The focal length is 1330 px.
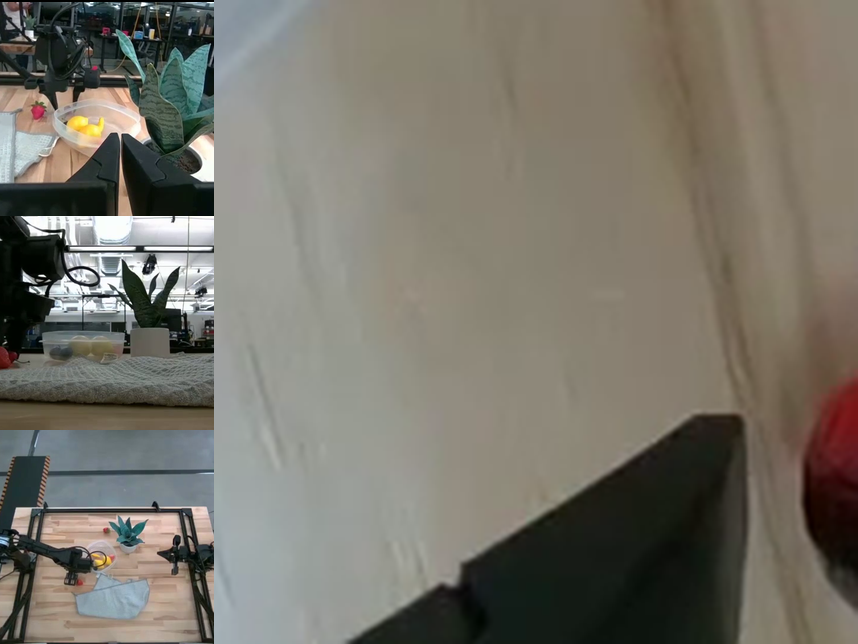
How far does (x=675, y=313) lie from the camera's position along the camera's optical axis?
111 millimetres

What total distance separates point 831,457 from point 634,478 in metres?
0.01

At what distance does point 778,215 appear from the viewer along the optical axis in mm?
105

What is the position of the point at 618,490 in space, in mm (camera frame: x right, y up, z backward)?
(6, -11, -92)

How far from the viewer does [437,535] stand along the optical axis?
0.420 feet

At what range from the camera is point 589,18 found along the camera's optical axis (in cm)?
10.4

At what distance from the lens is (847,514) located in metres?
0.09

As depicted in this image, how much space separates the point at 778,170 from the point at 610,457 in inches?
1.21

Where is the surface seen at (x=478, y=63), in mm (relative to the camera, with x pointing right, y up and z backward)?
(-4, 20, -109)

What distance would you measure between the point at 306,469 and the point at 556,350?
0.03m

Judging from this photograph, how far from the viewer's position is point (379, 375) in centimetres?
12.3

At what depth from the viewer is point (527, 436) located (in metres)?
0.12

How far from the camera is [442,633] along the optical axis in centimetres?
7.3

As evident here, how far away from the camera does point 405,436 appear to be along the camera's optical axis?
12.5 cm

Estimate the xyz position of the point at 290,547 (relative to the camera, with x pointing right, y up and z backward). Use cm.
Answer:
(-2.1, -2.1, -13.4)

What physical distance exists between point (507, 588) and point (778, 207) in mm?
41
